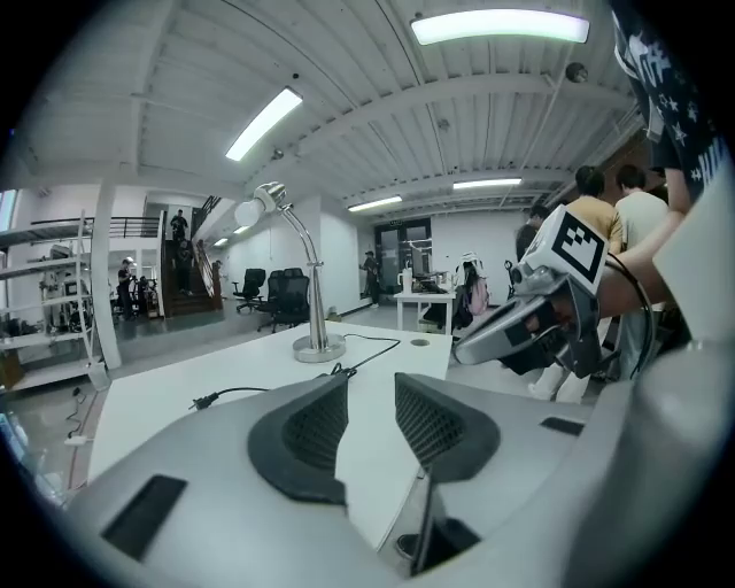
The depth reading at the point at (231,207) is 3.14 metres.
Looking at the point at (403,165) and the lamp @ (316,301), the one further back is the point at (403,165).
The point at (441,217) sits 4.67 metres from the camera.
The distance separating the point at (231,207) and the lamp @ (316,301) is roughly 4.52 metres.
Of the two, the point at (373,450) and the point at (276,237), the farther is the point at (276,237).
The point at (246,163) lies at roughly 2.08 metres from the camera.
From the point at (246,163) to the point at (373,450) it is 3.60 metres.
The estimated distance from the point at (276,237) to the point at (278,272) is 1.52 metres.
